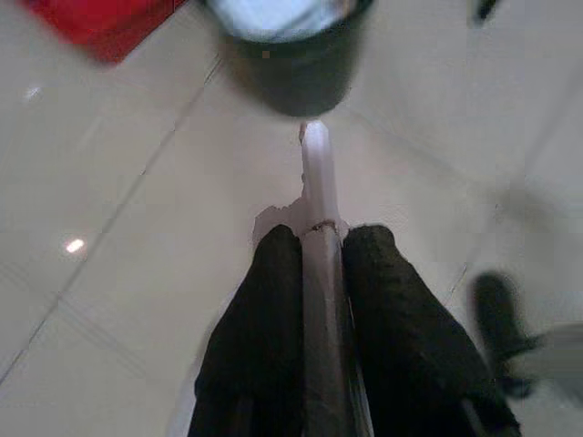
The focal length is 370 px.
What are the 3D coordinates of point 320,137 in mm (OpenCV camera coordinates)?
(8, -25, 114)

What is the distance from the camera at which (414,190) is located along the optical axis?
653 mm

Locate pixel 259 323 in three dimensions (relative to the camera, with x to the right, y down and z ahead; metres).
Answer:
(-0.006, 0.018, 0.063)

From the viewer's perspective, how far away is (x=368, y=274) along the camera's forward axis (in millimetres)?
74

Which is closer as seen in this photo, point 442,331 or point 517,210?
point 442,331

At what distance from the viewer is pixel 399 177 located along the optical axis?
660 millimetres

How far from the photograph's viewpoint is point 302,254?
0.089 metres

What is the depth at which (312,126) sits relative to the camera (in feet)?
0.381

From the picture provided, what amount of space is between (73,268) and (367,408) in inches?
29.40

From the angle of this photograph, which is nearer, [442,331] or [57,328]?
[442,331]

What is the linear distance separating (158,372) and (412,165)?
569 millimetres

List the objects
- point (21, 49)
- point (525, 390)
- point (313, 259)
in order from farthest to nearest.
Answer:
point (21, 49) → point (525, 390) → point (313, 259)

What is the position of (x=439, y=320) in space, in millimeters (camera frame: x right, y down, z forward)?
(24, 17, 62)

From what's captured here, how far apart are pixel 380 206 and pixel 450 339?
0.614m

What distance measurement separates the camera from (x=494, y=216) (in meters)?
0.628

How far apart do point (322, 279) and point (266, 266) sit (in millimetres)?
14

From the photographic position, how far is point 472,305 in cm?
61.7

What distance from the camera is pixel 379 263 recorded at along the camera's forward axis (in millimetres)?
74

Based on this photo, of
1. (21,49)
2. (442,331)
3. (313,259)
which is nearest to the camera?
(442,331)

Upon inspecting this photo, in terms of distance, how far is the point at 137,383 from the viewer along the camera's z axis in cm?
63.3

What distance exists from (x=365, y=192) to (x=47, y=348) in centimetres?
63.6

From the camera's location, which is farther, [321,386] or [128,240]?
[128,240]

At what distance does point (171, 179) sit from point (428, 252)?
0.480m
